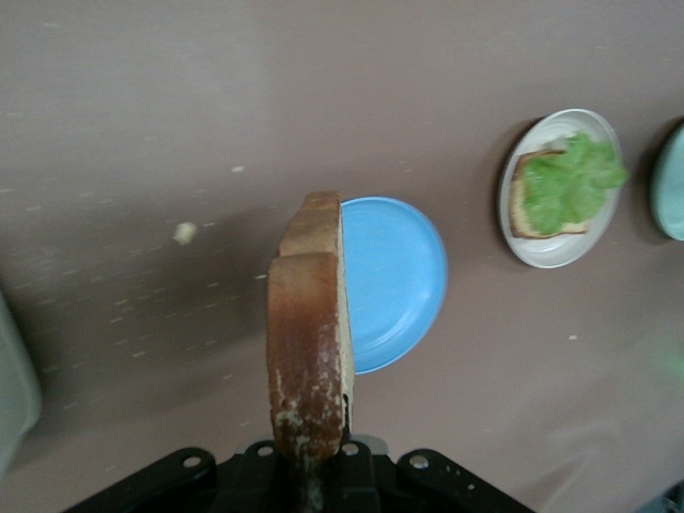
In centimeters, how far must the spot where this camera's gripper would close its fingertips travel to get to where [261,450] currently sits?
5.0

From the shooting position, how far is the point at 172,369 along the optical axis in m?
0.41

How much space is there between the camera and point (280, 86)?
0.38 m

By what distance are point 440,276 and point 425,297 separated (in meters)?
0.03

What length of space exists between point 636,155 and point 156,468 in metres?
0.69

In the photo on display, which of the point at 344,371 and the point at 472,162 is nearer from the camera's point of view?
the point at 344,371

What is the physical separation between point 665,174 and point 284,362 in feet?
2.30

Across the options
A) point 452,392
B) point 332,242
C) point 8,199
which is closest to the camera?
point 332,242

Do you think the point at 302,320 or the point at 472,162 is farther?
the point at 472,162

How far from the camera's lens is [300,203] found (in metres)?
0.41

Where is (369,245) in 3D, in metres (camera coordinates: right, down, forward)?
(0.026, -0.017, 0.450)

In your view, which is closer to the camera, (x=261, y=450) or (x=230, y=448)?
(x=261, y=450)

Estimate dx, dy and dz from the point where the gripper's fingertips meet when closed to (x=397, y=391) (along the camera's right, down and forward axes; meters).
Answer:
(0.076, 0.105, 0.364)

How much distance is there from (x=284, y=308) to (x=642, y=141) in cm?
66.8

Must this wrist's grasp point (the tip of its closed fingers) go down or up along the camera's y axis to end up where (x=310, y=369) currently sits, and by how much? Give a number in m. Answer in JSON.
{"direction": "up", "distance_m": 0.035}

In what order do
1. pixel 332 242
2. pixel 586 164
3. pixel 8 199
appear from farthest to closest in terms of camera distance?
pixel 586 164, pixel 8 199, pixel 332 242

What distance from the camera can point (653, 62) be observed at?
0.55 metres

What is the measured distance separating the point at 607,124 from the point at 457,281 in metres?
0.27

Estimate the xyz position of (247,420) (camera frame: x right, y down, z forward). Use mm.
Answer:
(-108, 176, 455)

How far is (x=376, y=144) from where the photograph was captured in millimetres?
428

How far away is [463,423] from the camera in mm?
592

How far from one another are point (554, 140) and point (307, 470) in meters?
0.52

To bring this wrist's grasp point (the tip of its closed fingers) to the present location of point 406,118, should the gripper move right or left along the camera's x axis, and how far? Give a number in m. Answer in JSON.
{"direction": "right", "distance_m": 0.074}

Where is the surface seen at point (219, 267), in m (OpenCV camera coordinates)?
(-0.121, 0.007, 0.399)

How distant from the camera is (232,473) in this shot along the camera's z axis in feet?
0.36

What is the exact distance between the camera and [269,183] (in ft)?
1.30

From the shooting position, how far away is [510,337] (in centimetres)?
58.3
